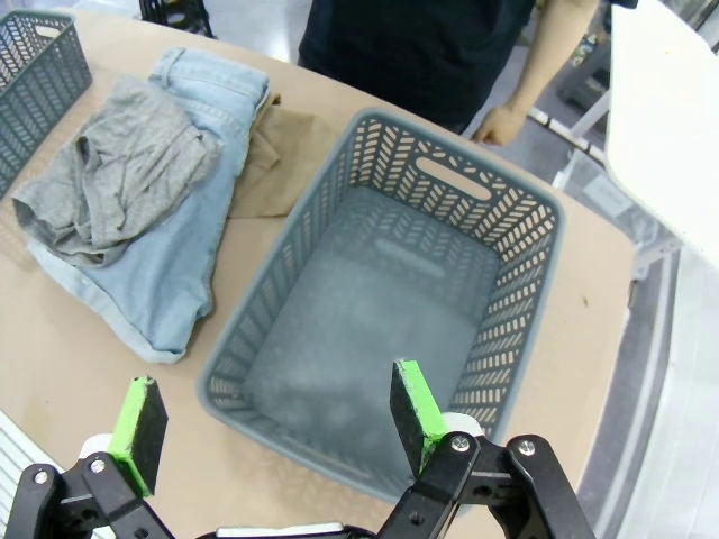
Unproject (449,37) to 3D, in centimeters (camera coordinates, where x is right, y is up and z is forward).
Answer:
(11.6, 31.3, 46.3)

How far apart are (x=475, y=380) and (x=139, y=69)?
58.7 cm

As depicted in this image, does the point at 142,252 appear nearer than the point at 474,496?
No

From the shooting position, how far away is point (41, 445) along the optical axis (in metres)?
0.33

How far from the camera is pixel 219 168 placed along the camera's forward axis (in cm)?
39.6

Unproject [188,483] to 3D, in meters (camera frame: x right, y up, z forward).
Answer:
(-0.179, -0.214, 0.358)

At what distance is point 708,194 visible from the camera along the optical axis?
57.8cm

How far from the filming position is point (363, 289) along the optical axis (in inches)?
16.70

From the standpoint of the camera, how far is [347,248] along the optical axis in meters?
0.44

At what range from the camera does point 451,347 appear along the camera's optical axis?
1.322ft

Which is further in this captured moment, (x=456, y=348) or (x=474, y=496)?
(x=456, y=348)

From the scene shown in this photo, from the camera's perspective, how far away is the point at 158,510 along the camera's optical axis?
34.5 cm

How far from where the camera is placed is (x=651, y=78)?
2.143 ft

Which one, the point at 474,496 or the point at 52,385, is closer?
the point at 474,496

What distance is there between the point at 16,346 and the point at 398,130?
499 mm

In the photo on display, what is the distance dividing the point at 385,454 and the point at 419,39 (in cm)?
50.3

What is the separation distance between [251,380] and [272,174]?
0.22m
